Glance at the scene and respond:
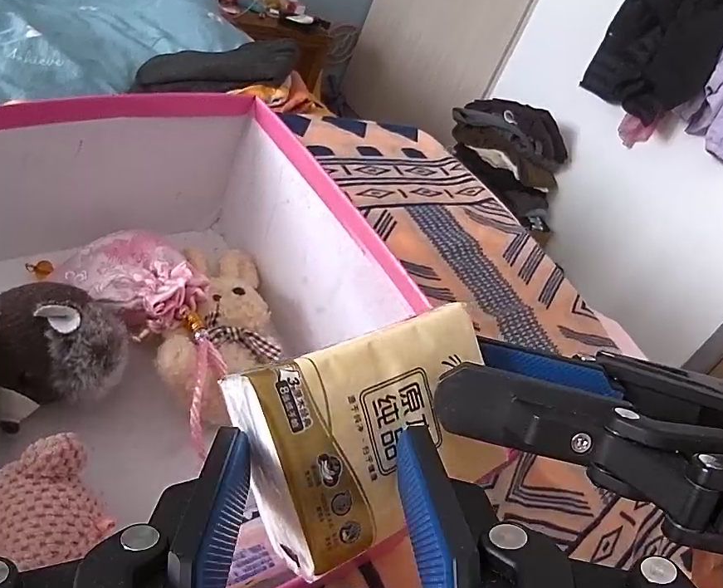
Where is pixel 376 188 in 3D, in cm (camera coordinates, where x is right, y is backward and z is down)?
(1.5, -47.2, -9.8)

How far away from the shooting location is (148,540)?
72mm

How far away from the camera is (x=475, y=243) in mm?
461

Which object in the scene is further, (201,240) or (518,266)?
(518,266)

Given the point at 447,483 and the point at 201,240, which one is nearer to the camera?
the point at 447,483

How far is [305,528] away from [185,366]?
0.115 metres

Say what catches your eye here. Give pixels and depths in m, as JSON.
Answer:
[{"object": "pink pouch", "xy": [142, 267], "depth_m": 0.241}, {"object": "yellow tissue pack", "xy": [358, 441], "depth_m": 0.116}, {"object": "beige bunny", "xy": [217, 325], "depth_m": 0.242}, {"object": "pink-rimmed box", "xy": [9, 117], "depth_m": 0.195}, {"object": "brown plush", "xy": [51, 341], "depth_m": 0.176}, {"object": "dark folded cloth", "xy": [217, 67], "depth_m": 0.689}]

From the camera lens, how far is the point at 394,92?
7.164 feet

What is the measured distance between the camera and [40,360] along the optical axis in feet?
0.575

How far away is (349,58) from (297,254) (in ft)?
7.894

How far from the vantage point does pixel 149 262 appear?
24.4cm

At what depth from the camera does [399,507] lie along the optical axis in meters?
0.120

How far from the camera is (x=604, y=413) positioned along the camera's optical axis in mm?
110

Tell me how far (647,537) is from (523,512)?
0.117 meters

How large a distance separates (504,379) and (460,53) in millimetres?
2014

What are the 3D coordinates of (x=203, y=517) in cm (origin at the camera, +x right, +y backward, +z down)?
(-2.7, -8.0, 3.9)

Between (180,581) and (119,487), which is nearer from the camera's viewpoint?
(180,581)

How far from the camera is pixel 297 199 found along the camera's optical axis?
0.856ft
